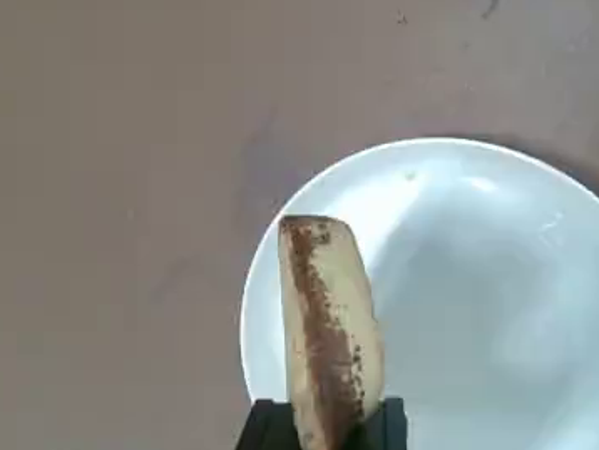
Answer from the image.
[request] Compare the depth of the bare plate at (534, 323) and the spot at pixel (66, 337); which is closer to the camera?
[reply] Closer: the bare plate at (534, 323)
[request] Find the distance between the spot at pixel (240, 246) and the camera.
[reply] It's roughly 12.3 inches from the lens.
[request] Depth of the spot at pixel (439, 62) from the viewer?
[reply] That's 9.9 inches.
